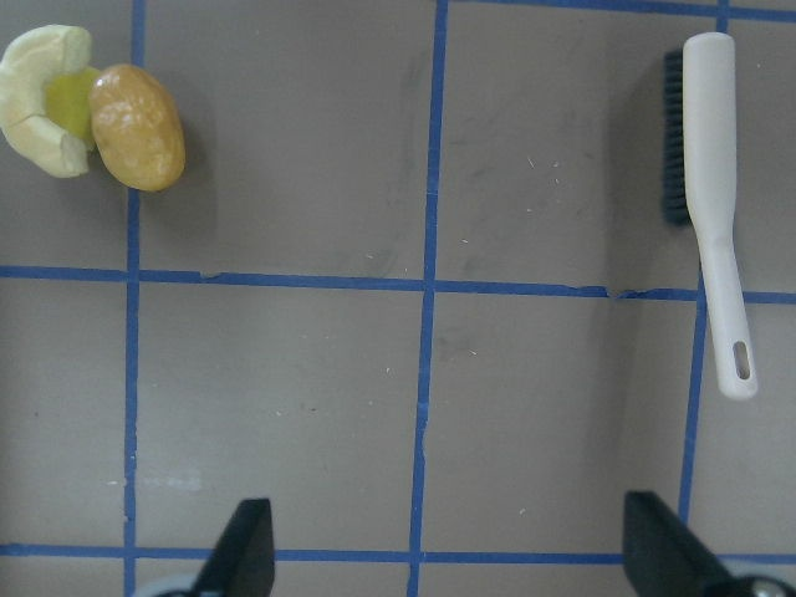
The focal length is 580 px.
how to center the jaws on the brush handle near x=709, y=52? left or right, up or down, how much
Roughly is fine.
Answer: right by 22 cm, up by 21 cm
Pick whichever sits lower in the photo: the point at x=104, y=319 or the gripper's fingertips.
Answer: the gripper's fingertips
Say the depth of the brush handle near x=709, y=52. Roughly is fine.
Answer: about 43 cm
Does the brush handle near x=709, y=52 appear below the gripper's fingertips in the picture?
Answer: no
